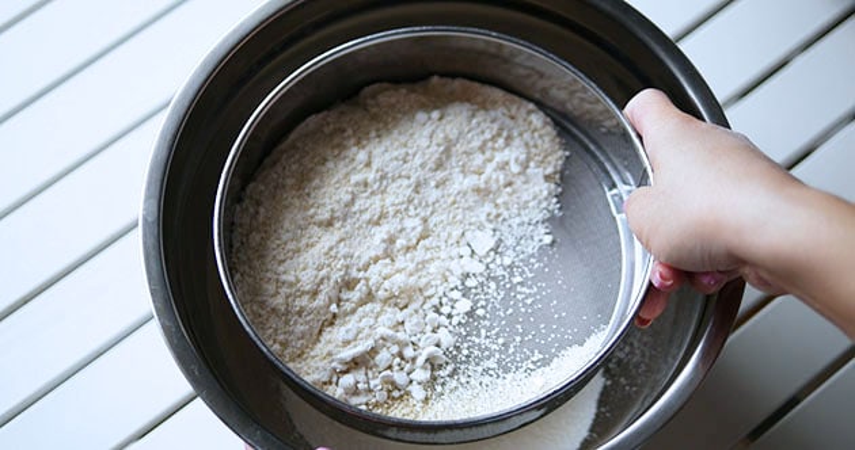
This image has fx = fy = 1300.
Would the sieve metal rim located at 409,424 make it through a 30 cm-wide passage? yes
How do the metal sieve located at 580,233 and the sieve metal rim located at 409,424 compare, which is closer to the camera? The sieve metal rim.
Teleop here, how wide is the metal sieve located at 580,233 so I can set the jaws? Maybe 0.214 m.
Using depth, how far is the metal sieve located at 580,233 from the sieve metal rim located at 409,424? They're about 0.158 m apart.
